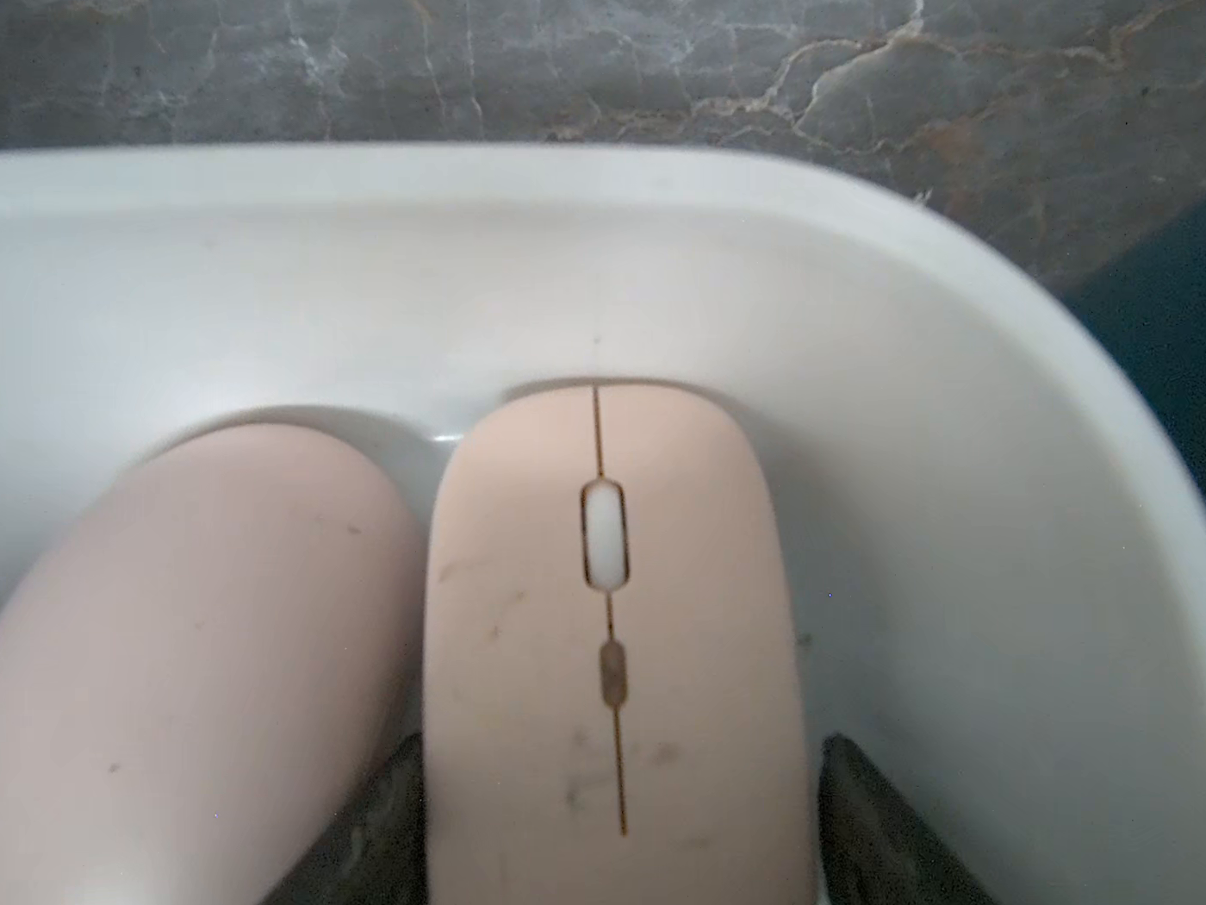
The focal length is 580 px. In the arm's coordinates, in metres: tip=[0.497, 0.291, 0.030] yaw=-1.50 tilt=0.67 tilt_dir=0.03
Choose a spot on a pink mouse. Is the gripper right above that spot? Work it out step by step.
Pink mouse: pixel (612, 596)
Going straight down, the gripper lands at: (640, 762)
Gap right in the image ≈ -0.004 m
Gap up in the image ≈ 0.025 m
Image right, in the arm's axes = (cos(yaw), sin(yaw)) = (cos(-1.50), sin(-1.50)) = (0.071, -0.997)
Image up, in the arm's axes = (-sin(yaw), cos(yaw)) = (0.997, 0.071)
Move = gap right · image right + gap up · image up = -0.004 · (0.071, -0.997) + 0.025 · (0.997, 0.071) = (0.025, 0.006) m
Target = tip + move = (0.497, 0.291) + (0.025, 0.006) = (0.522, 0.297) m
Length of the move = √(0.025² + 0.006²) = 0.026 m
Lined up (within 0.02 m)? 0.026 ≥ 0.02, so no
